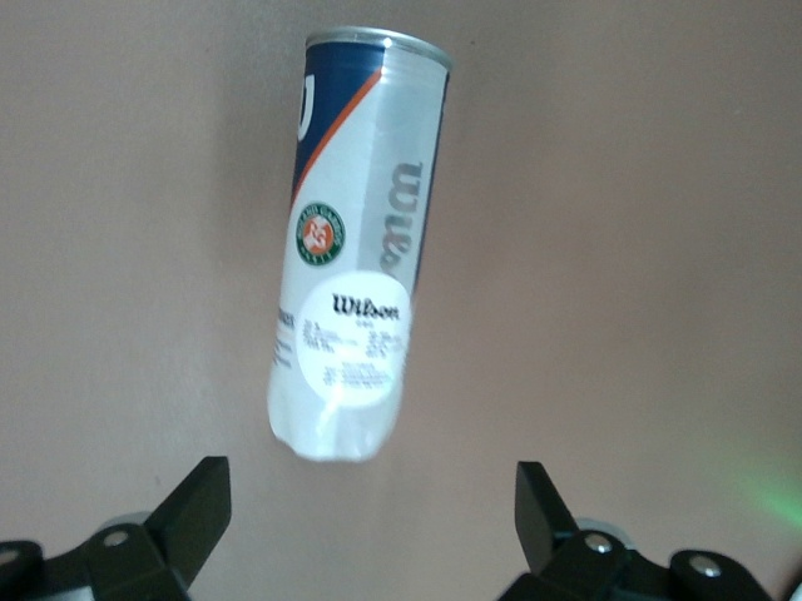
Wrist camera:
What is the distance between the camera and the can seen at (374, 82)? 21.8 centimetres
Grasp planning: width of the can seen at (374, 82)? 6.7 centimetres
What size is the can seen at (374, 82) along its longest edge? 21.1 centimetres
